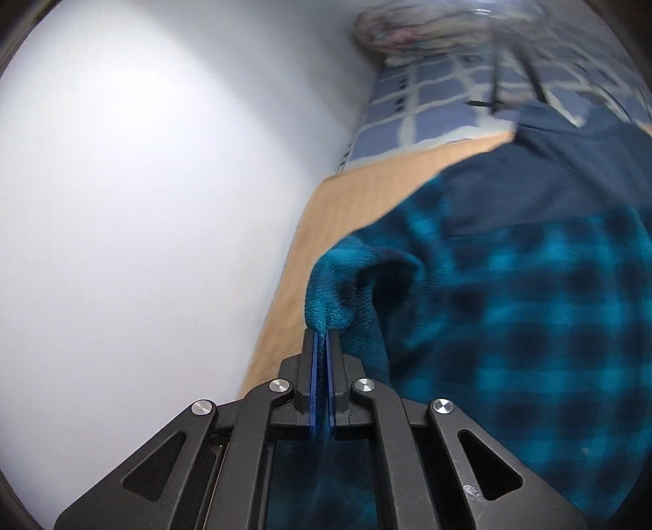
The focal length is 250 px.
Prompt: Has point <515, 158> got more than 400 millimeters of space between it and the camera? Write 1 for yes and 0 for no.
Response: 0

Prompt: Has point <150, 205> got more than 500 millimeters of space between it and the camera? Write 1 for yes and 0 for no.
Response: 0

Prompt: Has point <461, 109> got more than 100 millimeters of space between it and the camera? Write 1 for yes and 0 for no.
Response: 1

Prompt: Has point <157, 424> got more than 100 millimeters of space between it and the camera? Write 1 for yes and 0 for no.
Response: 1

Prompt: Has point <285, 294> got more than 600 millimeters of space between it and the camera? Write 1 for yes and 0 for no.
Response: 0

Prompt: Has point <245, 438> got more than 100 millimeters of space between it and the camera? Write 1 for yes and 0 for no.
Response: 0

